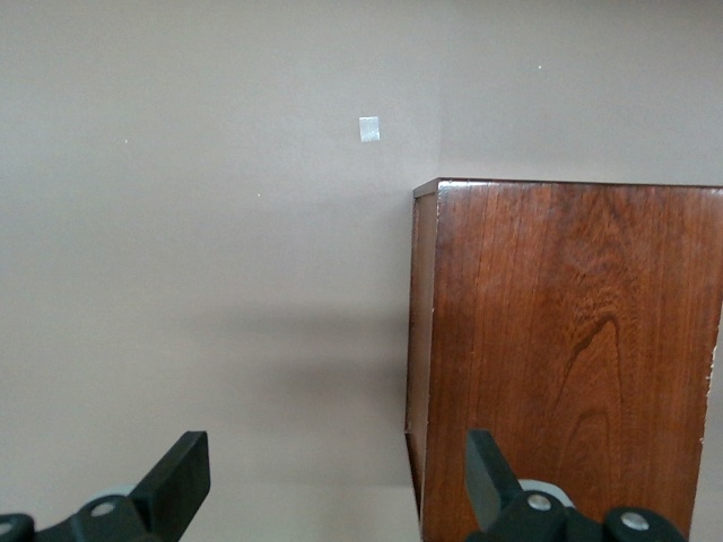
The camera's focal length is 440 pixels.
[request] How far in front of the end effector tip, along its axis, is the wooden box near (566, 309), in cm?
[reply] Still 22 cm.
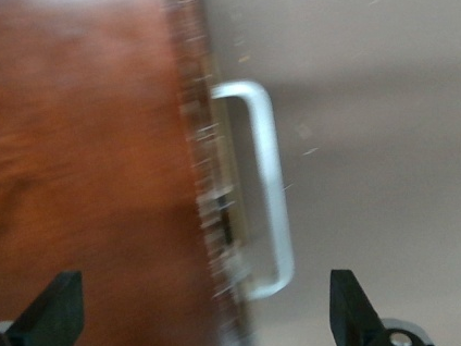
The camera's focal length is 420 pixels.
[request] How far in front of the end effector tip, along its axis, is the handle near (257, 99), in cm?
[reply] Still 13 cm.
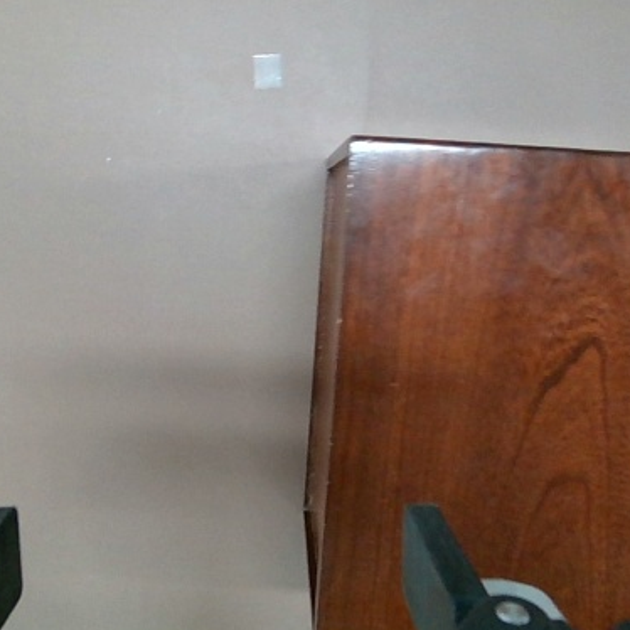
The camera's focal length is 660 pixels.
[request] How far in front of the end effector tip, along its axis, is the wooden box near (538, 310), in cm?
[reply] Still 24 cm.
